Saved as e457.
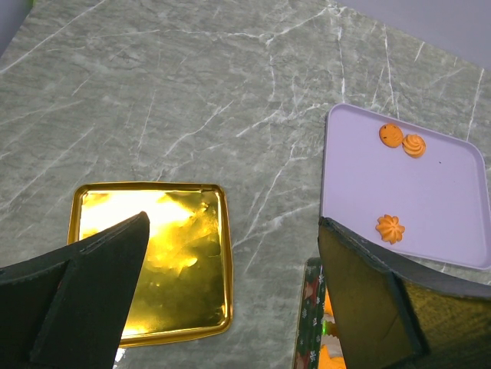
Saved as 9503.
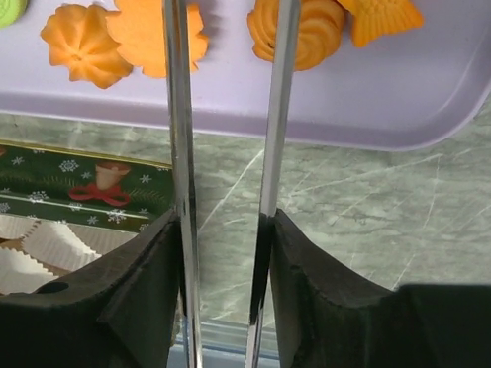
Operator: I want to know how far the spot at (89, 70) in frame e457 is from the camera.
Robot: 15.5 inches.
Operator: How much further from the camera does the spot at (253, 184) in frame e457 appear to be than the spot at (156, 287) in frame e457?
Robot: Around 2.7 inches, I think.
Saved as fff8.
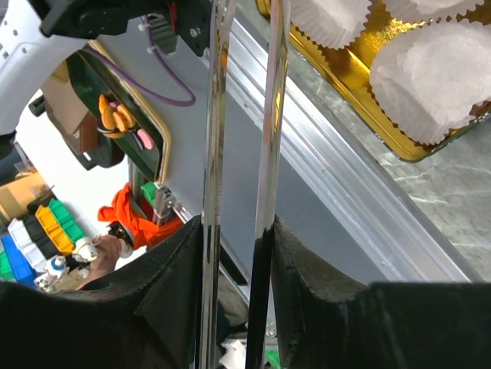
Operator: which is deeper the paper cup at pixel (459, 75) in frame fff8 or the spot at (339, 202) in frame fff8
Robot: Farther: the spot at (339, 202) in frame fff8
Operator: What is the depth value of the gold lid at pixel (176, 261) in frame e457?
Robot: 13.9 inches, roughly.
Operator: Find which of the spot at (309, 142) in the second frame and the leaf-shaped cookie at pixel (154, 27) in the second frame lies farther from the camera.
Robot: The farther one is the spot at (309, 142) in the second frame.
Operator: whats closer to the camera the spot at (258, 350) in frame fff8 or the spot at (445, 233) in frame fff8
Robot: Closer: the spot at (258, 350) in frame fff8
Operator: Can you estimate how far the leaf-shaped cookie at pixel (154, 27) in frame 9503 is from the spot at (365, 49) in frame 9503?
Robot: Roughly 3.8 inches in a straight line.
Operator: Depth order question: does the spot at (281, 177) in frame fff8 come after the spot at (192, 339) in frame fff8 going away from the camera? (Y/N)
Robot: Y.
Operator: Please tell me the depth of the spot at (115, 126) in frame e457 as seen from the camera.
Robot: Its depth is about 15.0 inches.
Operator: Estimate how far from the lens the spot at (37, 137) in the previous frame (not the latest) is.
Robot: Looks like 9.6 inches.
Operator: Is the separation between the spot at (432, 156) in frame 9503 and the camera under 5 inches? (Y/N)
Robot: N.
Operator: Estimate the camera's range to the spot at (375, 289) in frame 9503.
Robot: Approximately 3.0 inches.
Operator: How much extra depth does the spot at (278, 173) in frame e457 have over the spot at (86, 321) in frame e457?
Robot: Roughly 13.1 inches.
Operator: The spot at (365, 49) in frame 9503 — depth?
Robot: Depth: 6.9 inches.
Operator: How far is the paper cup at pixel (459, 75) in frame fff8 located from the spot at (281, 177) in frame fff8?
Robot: Looks like 9.6 inches.
